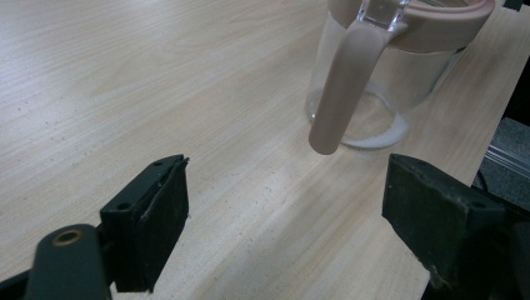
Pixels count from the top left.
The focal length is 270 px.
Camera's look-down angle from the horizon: 51 degrees
